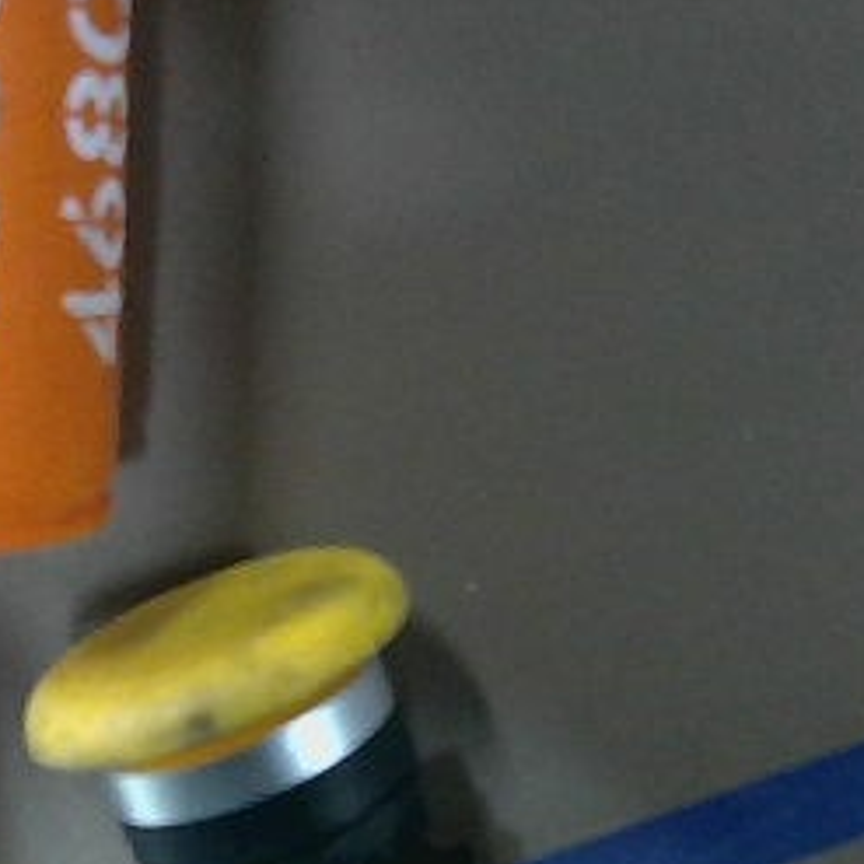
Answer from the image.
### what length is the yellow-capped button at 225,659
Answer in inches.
It's 1.5 in long.

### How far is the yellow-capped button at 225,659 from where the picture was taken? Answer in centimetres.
Around 14.2 cm.

